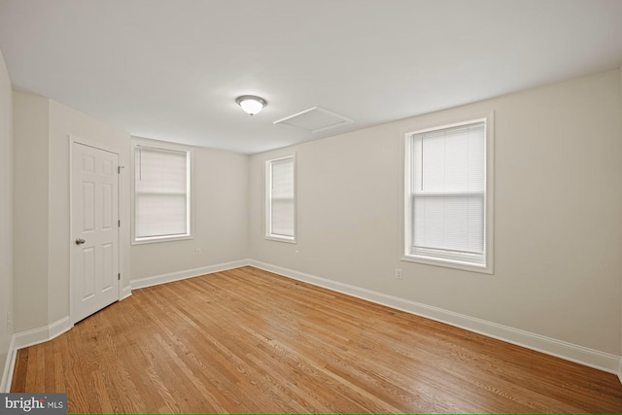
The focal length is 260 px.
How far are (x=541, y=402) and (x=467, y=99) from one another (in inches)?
105

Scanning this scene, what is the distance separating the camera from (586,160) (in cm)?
227

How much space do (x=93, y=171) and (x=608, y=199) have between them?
528 centimetres

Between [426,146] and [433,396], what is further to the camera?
[426,146]

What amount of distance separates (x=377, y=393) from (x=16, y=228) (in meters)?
3.54

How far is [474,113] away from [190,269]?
16.6 feet

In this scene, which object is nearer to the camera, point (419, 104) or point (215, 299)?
point (419, 104)

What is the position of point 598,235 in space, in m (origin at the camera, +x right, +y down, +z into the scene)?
(2.42, 0.24, 2.22)

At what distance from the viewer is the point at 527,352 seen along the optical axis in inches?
96.3

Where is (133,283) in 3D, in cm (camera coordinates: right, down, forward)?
(-286, 122, 426)

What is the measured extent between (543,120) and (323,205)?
2.90 m

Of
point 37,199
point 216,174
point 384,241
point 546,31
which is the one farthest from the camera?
point 216,174

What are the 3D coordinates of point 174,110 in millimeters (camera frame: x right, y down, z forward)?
(-1596, -1136, 3086)

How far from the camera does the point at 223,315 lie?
3260 millimetres

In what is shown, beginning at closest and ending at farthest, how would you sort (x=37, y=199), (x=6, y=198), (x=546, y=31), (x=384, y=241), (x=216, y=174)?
(x=546, y=31)
(x=6, y=198)
(x=37, y=199)
(x=384, y=241)
(x=216, y=174)

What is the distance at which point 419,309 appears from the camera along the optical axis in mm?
3293

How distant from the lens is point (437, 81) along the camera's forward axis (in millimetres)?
2369

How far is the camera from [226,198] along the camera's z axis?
554 centimetres

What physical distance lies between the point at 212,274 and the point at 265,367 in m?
3.29

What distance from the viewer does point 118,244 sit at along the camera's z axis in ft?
12.2

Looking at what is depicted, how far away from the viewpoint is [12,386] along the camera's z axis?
1973mm

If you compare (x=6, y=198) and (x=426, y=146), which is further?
(x=426, y=146)

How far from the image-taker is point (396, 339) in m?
2.69
